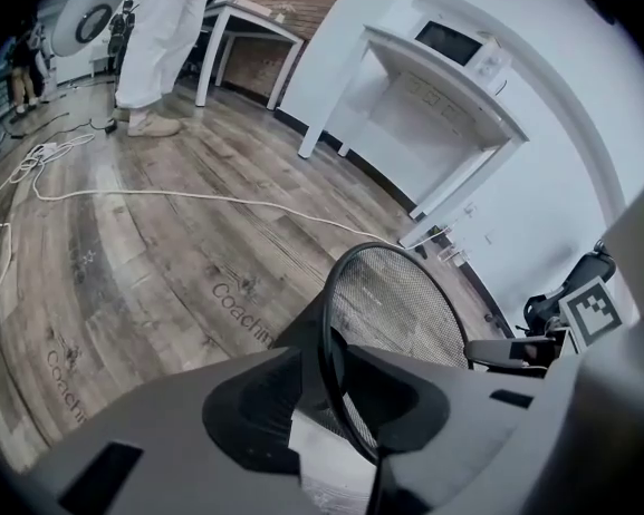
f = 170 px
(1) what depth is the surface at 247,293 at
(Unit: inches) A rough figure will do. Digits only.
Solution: 14
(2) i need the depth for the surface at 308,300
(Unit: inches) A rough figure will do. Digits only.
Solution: 16
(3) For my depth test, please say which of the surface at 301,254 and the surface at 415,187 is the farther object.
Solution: surface at 415,187
